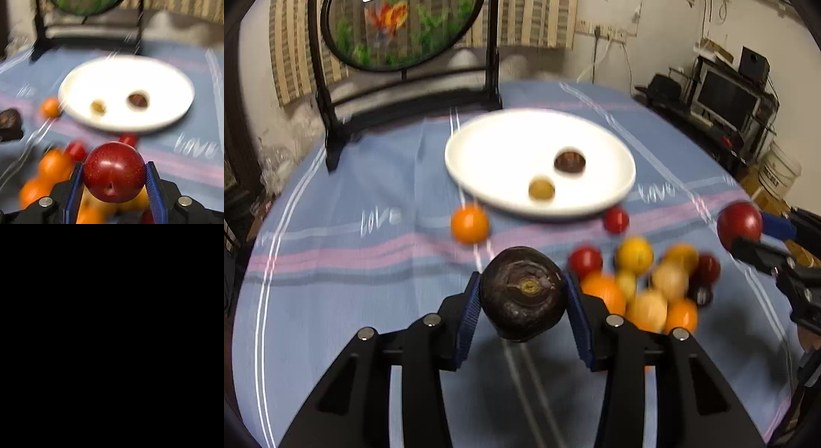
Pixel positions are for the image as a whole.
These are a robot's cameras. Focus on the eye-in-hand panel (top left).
[request] Can you estimate how wide the shiny red plum seen at (114, 172) actually is?
[reply] 4cm, roughly.
